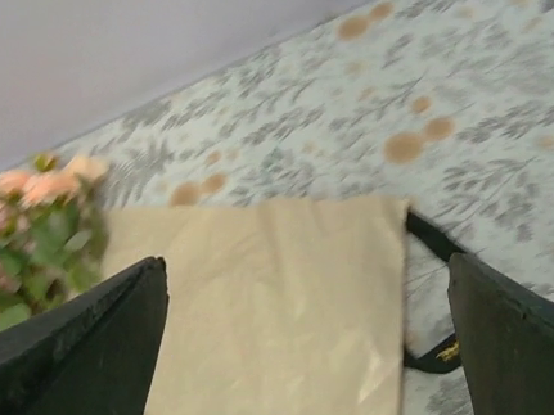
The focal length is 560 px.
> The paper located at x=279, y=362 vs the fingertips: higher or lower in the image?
lower
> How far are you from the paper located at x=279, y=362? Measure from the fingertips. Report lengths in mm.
373
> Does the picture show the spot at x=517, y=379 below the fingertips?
yes
